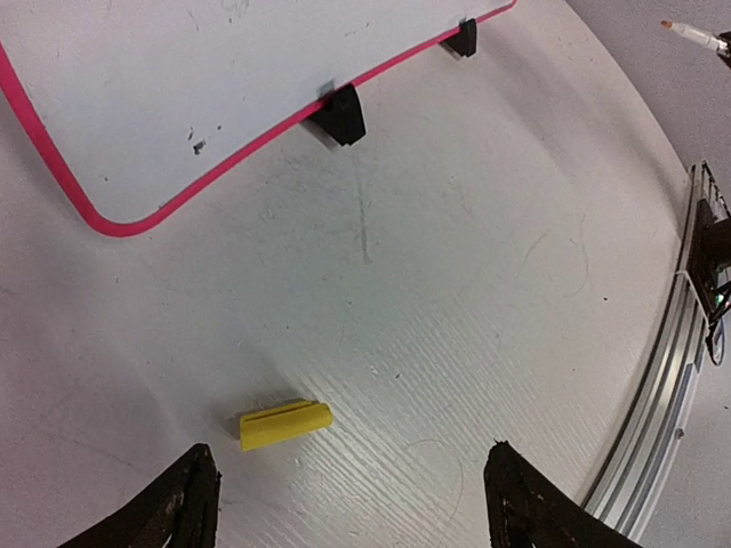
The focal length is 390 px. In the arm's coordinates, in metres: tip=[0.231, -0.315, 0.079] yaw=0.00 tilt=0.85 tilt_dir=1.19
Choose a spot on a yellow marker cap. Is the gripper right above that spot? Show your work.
Yellow marker cap: at (270, 427)
Where the gripper would land: (292, 435)
Gap right in the image ≈ -0.009 m
Gap up in the image ≈ 0.004 m
Image right, in the arm's axes = (cos(yaw), sin(yaw)) = (cos(0.00), sin(0.00)) = (1.000, 0.000)
Image up, in the arm's axes = (-sin(yaw), cos(yaw)) = (0.000, 1.000)
Move = gap right × image right + gap up × image up = -0.009 × (1.000, 0.000) + 0.004 × (0.000, 1.000) = (-0.009, 0.004) m
New position = tip + move = (0.231, -0.315) + (-0.009, 0.004) = (0.222, -0.311) m
Length of the move = √((-0.009)² + 0.004²) = 0.010 m
Lined up (within 0.02 m)? 0.010 < 0.02, so yes
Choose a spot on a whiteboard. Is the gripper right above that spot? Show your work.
Whiteboard: at (151, 94)
Where the gripper would land: (292, 435)
Gap right in the image ≈ -0.071 m
Gap up in the image ≈ 0.110 m
Image right, in the arm's axes = (cos(yaw), sin(yaw)) = (cos(0.00), sin(0.00)) = (1.000, 0.000)
Image up, in the arm's axes = (-sin(yaw), cos(yaw)) = (0.000, 1.000)
Move = gap right × image right + gap up × image up = -0.071 × (1.000, 0.000) + 0.110 × (0.000, 1.000) = (-0.071, 0.110) m
New position = tip + move = (0.231, -0.315) + (-0.071, 0.110) = (0.160, -0.205) m
Length of the move = √((-0.071)² + 0.110²) = 0.131 m
Lined up (within 0.02 m)? 0.131 ≥ 0.02, so no
